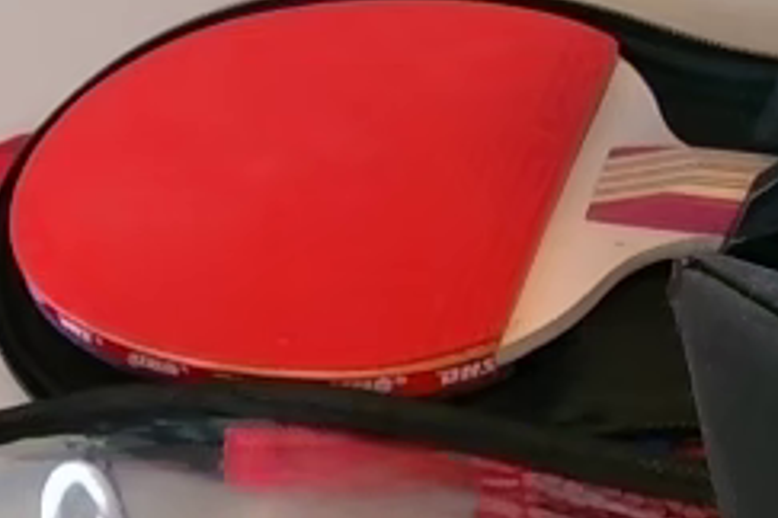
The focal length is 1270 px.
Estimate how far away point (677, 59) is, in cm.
31.5
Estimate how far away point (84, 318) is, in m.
0.28
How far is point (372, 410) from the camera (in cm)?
24.4
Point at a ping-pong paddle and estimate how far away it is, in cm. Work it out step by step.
Pixel: (363, 190)
Endpoints: (14, 193), (744, 193)
Apparent span = 744 − 14 = 730 px
True span ≈ 17.2 cm
Distance = focal length × true span / apparent span = 1270 × 17.2 / 730 = 29.9 cm
